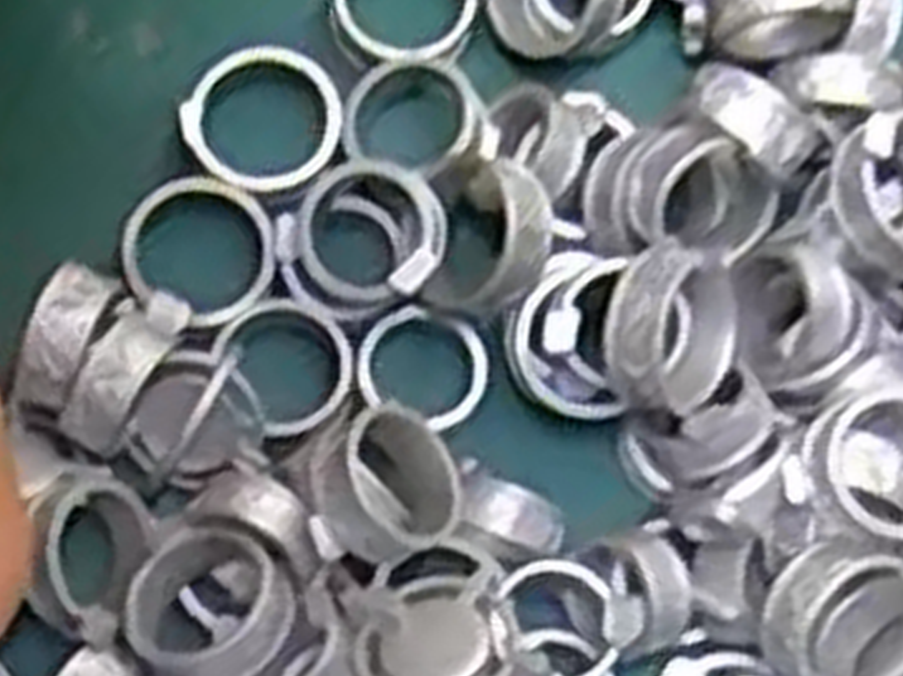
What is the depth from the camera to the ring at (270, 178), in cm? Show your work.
Opposite edges: (177, 120), (342, 120)
Real size parallel to the image plane ~ 3.0 cm
Size in the image = 342 - 177 = 165 px
Focal length ~ 1860 px
Distance = focal length * real size / size in the image = 1860 * 3.0 / 165 = 33.8 cm
